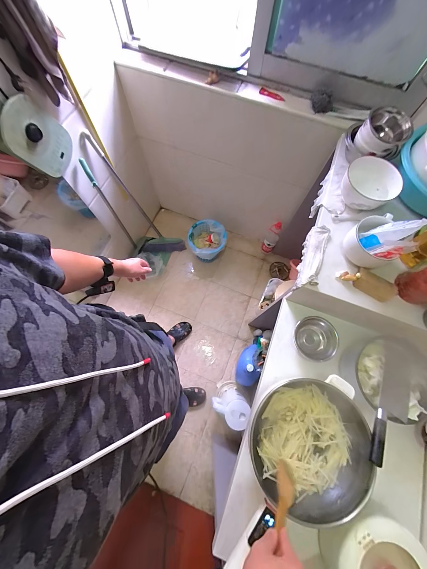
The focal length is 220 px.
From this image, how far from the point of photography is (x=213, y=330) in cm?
142.5

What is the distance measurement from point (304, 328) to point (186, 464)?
1.12m

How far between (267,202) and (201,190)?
422 mm

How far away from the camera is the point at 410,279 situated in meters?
0.56

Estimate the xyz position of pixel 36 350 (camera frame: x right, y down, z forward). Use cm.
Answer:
(-17.5, 6.6, 21.4)

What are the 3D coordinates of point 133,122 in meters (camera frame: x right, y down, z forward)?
(-0.371, -0.750, 1.001)

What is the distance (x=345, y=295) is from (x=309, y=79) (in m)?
0.76

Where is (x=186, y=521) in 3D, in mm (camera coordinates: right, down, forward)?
(-131, 1160, 1056)

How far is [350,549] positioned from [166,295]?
124.5 cm

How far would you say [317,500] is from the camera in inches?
19.77

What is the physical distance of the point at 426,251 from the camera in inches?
21.46

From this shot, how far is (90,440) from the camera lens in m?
0.23

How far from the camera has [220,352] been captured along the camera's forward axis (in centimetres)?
139.6

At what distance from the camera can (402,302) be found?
1.889 ft

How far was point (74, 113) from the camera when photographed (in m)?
0.71

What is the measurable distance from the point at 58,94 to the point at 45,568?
0.96m

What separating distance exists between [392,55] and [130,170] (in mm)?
1237

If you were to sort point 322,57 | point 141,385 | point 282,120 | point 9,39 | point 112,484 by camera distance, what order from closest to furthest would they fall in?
1. point 112,484
2. point 141,385
3. point 9,39
4. point 322,57
5. point 282,120

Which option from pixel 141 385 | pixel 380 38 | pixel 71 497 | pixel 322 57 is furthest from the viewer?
pixel 322 57

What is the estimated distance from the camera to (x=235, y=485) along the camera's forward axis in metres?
0.57

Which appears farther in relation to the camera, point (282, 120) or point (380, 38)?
point (282, 120)

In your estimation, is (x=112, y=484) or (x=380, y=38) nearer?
(x=112, y=484)

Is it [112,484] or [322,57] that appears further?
[322,57]
